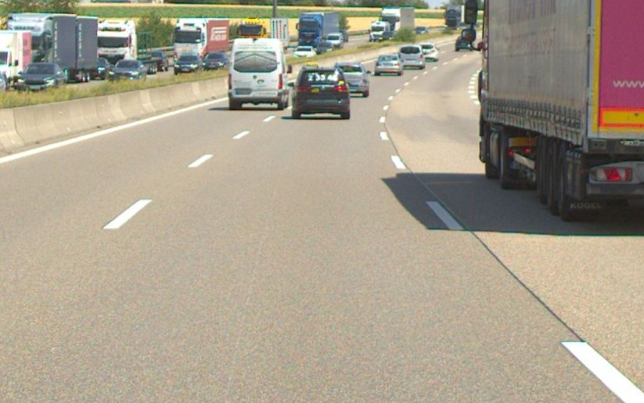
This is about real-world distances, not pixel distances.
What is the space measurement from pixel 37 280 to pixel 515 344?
219 inches

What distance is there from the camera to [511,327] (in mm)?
16950

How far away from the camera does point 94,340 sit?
15.9 m

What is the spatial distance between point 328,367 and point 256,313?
134 inches

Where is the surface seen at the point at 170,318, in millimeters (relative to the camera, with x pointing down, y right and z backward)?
(746, -979, -17319)

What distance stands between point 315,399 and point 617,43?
13.7 m

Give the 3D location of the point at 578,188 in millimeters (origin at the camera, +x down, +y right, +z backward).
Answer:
(-147, 2907, -30441)

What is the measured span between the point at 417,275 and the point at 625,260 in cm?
285

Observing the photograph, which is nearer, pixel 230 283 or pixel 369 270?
pixel 230 283

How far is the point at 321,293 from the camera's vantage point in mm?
19345

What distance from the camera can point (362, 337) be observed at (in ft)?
53.1

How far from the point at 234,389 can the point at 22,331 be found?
10.7ft

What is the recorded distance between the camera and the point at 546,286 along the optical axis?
2023 cm

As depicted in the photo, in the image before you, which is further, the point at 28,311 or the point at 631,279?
the point at 631,279

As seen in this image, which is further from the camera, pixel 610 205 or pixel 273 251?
pixel 610 205

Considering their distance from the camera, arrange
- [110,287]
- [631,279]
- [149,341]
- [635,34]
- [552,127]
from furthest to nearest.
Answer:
[552,127], [635,34], [631,279], [110,287], [149,341]

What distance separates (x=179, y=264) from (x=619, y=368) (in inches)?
326

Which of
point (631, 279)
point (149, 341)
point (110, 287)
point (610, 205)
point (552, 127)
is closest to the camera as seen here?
point (149, 341)

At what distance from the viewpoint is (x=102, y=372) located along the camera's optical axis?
559 inches

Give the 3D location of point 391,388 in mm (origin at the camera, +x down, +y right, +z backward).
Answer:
(933, 349, -13497)

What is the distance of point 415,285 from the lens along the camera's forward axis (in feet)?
66.7

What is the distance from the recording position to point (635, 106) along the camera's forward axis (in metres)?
25.6

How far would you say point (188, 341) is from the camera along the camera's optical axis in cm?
1584
